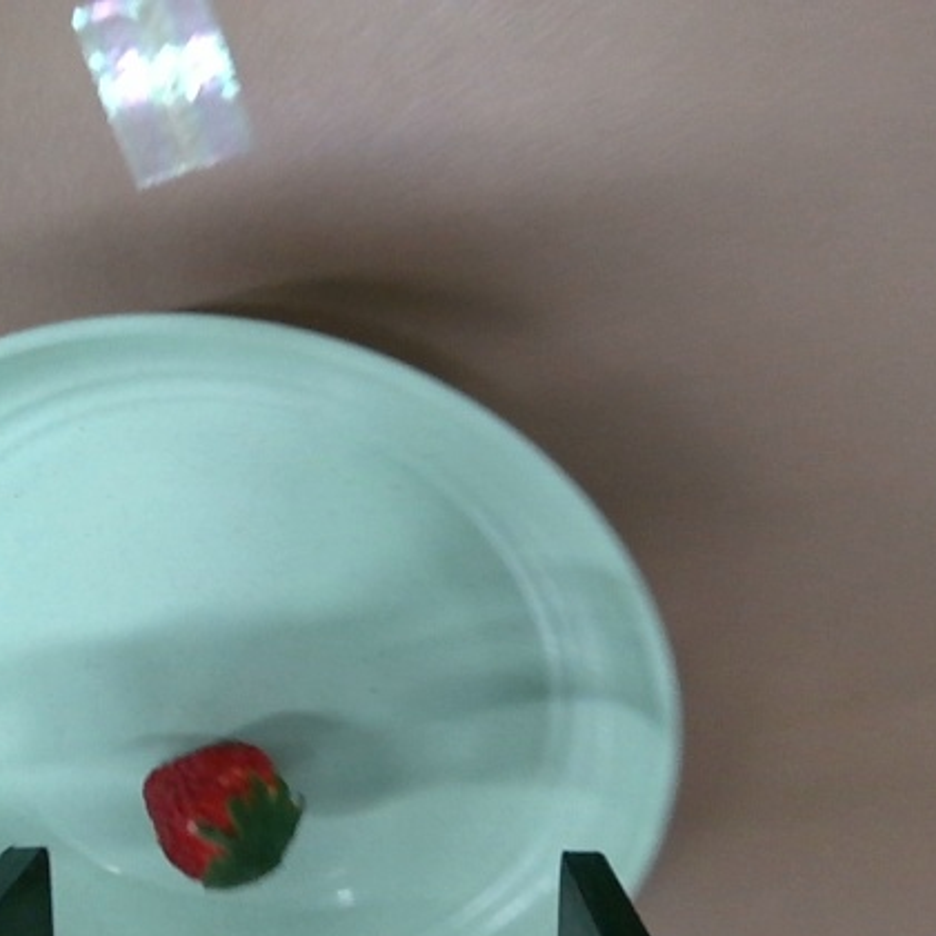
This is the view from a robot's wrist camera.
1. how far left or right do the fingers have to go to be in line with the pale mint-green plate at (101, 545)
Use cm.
4.5 centimetres to the left
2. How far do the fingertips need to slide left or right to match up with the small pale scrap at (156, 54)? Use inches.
1.0 inches to the left
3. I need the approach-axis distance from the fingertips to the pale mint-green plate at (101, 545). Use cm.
2.2 centimetres
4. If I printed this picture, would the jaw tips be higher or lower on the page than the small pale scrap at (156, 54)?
lower
